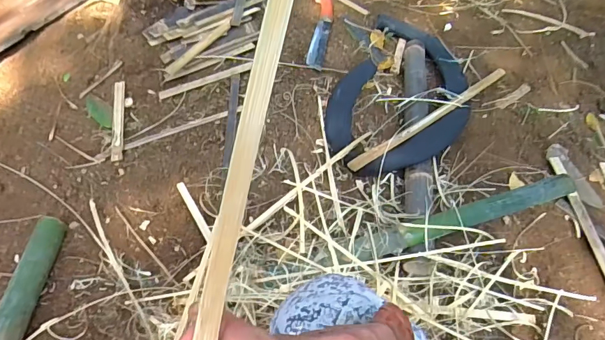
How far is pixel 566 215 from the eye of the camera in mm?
953

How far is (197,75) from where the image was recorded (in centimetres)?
114.9

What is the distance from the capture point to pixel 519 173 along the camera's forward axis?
1.027m

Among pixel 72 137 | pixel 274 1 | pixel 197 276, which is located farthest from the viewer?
pixel 72 137

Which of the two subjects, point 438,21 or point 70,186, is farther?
point 438,21

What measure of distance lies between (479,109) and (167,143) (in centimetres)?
83.5

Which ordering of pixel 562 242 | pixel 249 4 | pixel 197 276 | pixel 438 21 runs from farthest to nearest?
1. pixel 438 21
2. pixel 249 4
3. pixel 562 242
4. pixel 197 276

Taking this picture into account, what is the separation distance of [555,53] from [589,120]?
314 millimetres

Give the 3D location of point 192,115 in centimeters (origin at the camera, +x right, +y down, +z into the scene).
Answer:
(-27.3, -13.5, 108.2)

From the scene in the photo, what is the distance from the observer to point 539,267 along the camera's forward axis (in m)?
0.878

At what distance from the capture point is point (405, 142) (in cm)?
101.9

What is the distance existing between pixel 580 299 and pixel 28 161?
126.1cm

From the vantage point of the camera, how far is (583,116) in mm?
1171

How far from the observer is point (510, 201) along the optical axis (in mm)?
844

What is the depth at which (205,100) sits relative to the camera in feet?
3.616

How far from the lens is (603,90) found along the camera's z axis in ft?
4.165

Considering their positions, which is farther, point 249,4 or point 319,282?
point 249,4

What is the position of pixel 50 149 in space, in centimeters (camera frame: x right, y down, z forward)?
(-60.6, -4.8, 106.2)

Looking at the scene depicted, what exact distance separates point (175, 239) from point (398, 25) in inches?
37.15

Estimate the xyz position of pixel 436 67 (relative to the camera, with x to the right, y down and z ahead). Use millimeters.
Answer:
(407, -310, 1289)

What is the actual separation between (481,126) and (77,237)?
1017mm

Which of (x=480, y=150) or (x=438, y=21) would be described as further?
(x=438, y=21)

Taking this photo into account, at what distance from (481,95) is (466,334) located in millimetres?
701
